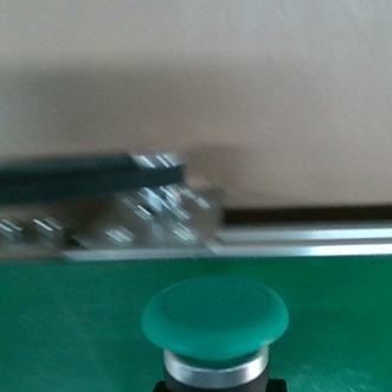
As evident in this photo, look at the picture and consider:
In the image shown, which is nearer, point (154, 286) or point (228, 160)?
point (154, 286)

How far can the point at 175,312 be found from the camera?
123mm

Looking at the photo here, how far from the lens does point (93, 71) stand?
0.697ft

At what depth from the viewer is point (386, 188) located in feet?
0.718

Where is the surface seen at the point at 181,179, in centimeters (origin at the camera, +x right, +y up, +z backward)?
(-0.5, 0.6, -19.2)

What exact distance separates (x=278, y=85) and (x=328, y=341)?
113 mm

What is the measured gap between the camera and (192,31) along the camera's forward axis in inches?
8.00

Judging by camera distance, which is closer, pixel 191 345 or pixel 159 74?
pixel 191 345

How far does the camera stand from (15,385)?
191 millimetres

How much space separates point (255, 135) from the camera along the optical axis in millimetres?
215

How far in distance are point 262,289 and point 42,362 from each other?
0.340 ft

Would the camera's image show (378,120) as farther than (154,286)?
Yes

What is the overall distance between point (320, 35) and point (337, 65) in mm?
15

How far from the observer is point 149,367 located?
0.182m

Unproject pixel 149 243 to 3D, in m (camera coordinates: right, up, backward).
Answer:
(-0.016, -0.017, -0.169)

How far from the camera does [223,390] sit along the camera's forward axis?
114 millimetres

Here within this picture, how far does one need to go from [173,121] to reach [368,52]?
0.092 m
